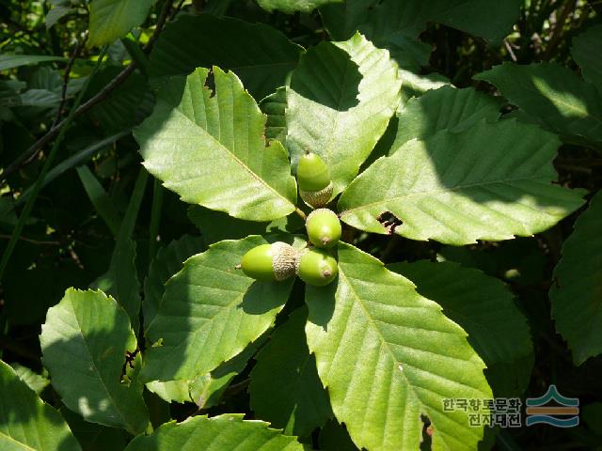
Prompt: Work out which of the twig at pixel [63, 122] and the acorn cluster at pixel [316, 230] is closer to the camera.
Response: The acorn cluster is closer.

Prompt: Estimate how far from the lens the green acorn at pixel [270, 262] is.
Response: 32.1 centimetres from the camera.

Prompt: The spot at pixel [338, 134] vs the spot at pixel [509, 254], which is nearer the lens?
Response: Looks like the spot at pixel [338, 134].

Prompt: Checking: how far is the spot at pixel [120, 7] from my camera right now?
Response: I'd say 36.2 centimetres.

Prompt: Range to the spot at pixel [461, 205]?
Response: Its depth is about 33.0 centimetres.

Prompt: What distance separates the twig at pixel [63, 122] from the acorn cluster at pixel [316, 230]?
Response: Approximately 20.9 centimetres.

